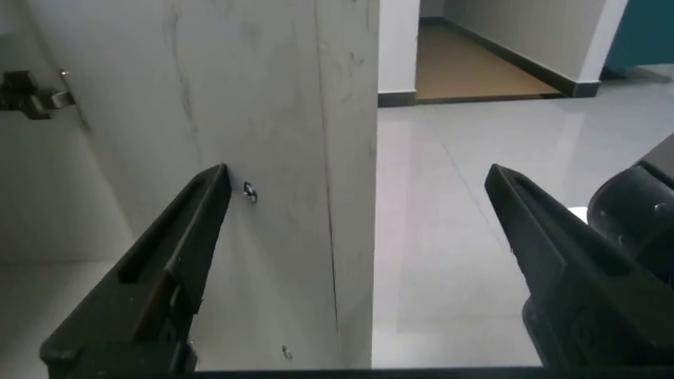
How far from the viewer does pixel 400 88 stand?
176.2cm

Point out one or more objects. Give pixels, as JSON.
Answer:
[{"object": "cabinet door", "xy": [263, 158]}]

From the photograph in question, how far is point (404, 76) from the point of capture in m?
1.754

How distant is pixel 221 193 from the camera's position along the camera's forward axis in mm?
111

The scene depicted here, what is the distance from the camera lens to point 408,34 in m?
1.656
